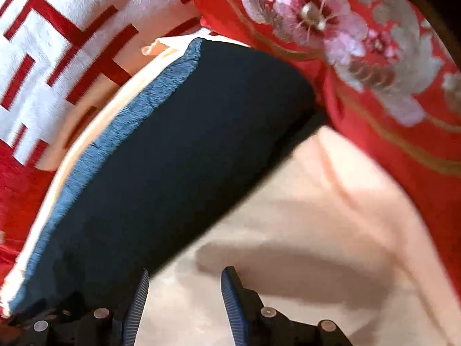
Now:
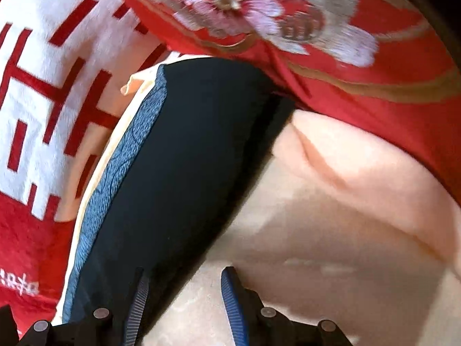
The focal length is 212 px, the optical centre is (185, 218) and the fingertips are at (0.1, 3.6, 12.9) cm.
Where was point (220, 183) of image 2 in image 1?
[236, 168]
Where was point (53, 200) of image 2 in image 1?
[40, 145]
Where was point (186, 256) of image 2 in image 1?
[183, 232]
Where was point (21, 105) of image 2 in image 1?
[34, 39]
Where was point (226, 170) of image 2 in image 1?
[249, 157]
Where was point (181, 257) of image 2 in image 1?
[179, 232]
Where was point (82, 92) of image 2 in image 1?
[103, 41]
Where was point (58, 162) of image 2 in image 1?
[56, 107]
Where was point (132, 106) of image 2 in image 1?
[149, 69]
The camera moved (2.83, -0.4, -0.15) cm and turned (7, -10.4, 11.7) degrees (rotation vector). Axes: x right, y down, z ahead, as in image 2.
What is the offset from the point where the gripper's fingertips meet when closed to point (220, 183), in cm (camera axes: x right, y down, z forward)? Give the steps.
Match in image 1: (236, 168)
Lens distortion: small
Corrected for the turn = (236, 168) rotated by (-7, 10.4, -11.7) degrees = (268, 179)
Parallax in x = 268 - 220 = 48 px
Pixels from centre = 268 - 185 = 83 px
Depth = (focal length * move right - pixels from centre * move ahead) / parallax = (212 * 2.83 - 83 * (-0.15)) / 48 = (599.96 - (-12.45)) / 48 = 612.41 / 48 = 12.8 cm
Right of the camera = (x - centre x) * depth / focal length = (220 - 185) * 12.8 / 212 = 2.1 cm
Down from the camera = (y - centre y) * depth / focal length = (183 - 218) * 12.8 / 212 = -2.1 cm
From the fingertips = (right, down, depth) - fingertips = (2.1, -2.1, 12.8) - (0.1, 3.6, 12.9) = (2.0, -5.7, -0.1) cm
Between the fingers? no
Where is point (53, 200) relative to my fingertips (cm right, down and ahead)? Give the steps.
Match in image 1: (40, 145)
Lens distortion: too large to triangulate
Depth by eye ≈ 26.0 cm
Right of the camera ≈ -18.9 cm
Down from the camera ≈ -2.6 cm
From the fingertips = (right, down, depth) - fingertips = (-18.9, -2.6, 26.0) - (0.1, 3.6, 12.9) = (-19.0, -6.2, 13.1) cm
Between the fingers? no
